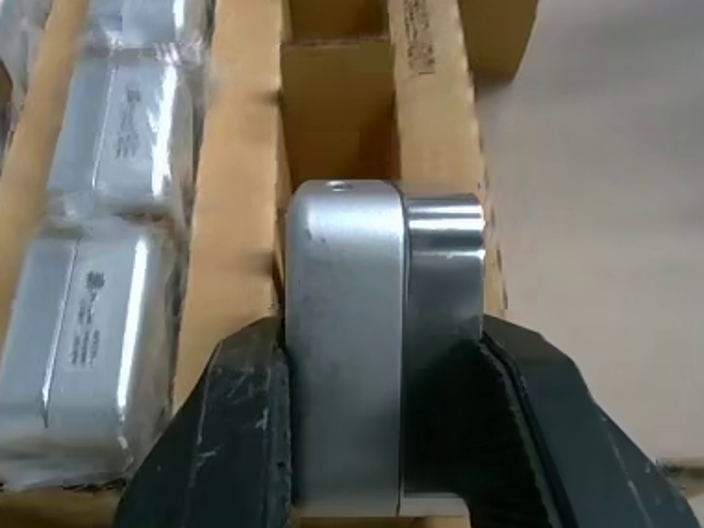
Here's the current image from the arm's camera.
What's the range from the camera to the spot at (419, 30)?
That's 17.9 cm.

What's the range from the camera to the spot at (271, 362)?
That's 8.1 cm.

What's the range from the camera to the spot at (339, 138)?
That's 18.1 cm.

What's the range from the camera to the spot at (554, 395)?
That's 7.4 cm.

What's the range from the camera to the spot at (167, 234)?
That's 13.7 cm.

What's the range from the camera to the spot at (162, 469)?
That's 6.7 cm.

